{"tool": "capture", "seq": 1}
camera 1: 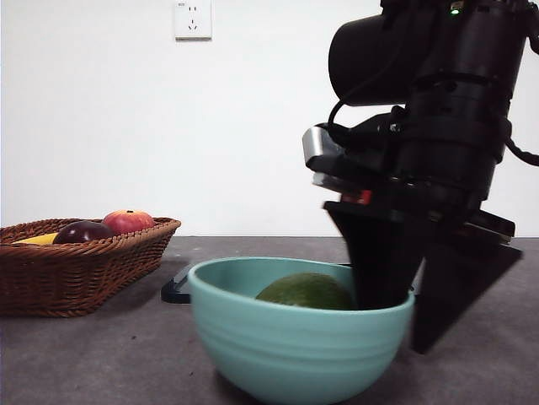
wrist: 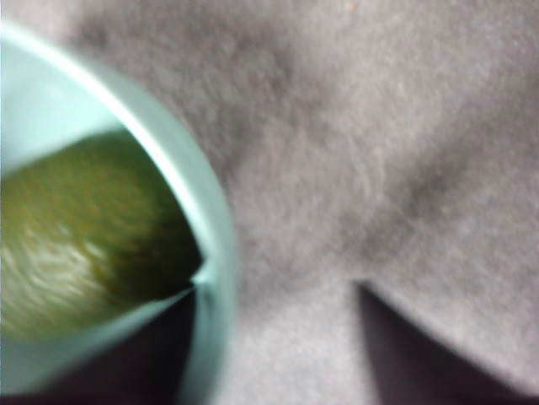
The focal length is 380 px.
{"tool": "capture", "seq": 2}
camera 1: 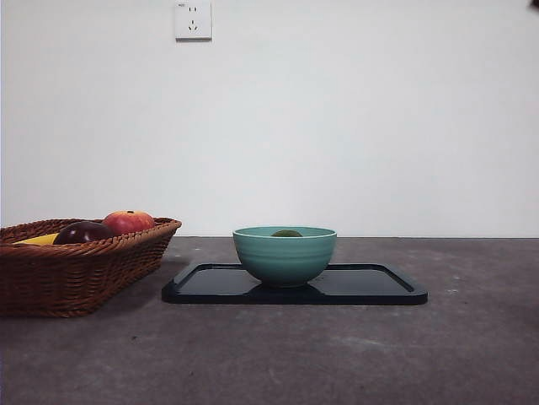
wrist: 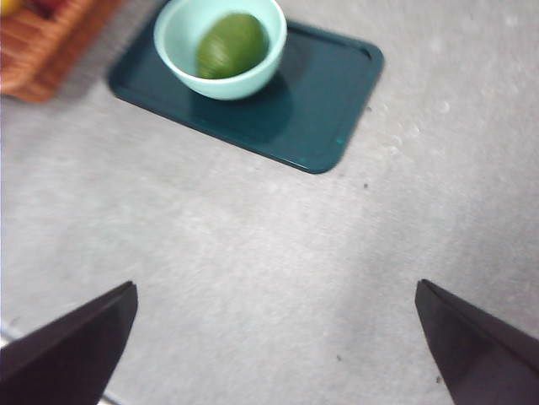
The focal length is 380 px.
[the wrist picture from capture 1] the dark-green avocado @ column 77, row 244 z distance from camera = 8.8 cm
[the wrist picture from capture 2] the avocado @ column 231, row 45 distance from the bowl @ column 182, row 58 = 5.3 cm
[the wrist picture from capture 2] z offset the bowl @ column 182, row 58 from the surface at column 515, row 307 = 6.5 cm
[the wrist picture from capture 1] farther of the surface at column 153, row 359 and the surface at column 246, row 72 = the surface at column 246, row 72
